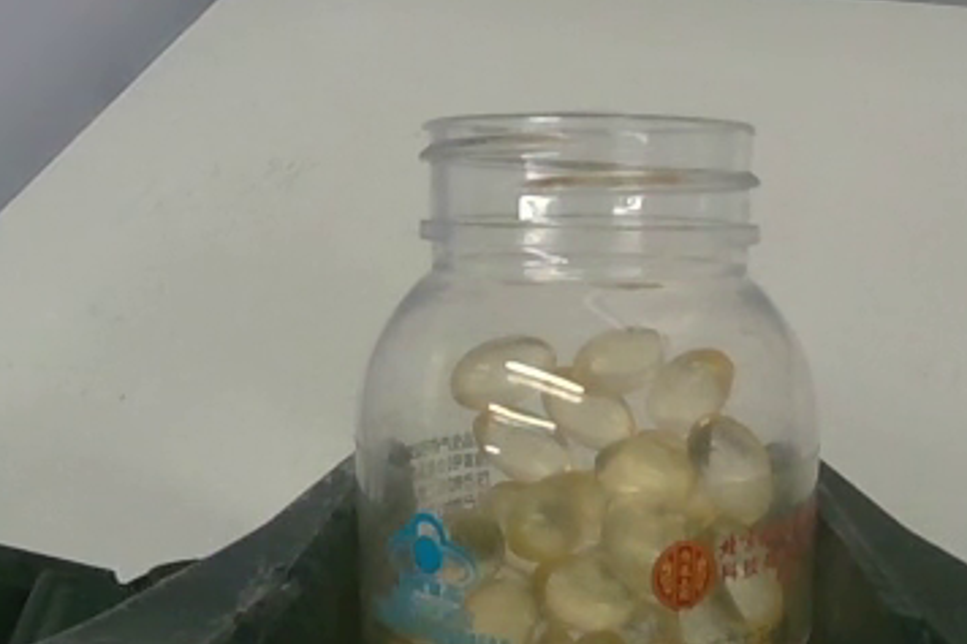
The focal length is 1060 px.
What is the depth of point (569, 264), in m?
0.102
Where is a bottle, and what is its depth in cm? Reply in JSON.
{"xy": [590, 425], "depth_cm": 9.8}
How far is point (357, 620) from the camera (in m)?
0.114
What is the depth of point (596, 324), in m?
0.100
